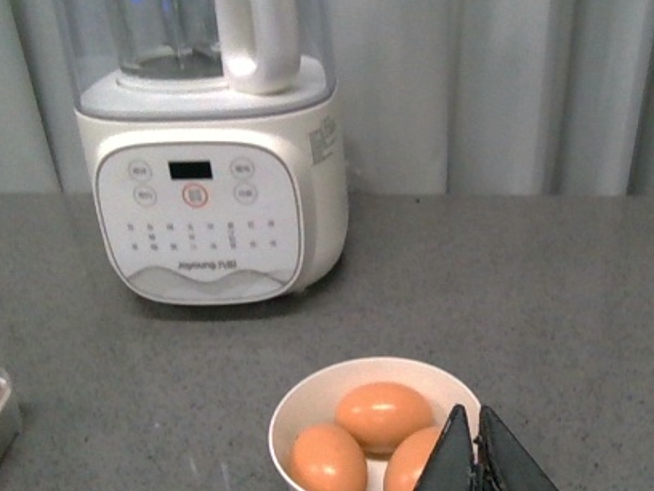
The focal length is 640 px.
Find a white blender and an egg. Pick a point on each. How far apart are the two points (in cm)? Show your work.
White blender: at (215, 92), depth ≈ 47.1 cm
Egg: at (326, 462), depth ≈ 33.7 cm
Difference in the image plane ≈ 25.5 cm
Depth difference = 47.1 − 33.7 = 13.4 cm
Straight-line distance = √(difference in the image plane² + depth difference²) = √(25.5² + 13.4²) = 28.8 cm
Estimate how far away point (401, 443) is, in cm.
37.4
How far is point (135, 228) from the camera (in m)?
0.478
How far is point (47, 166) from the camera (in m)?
0.748
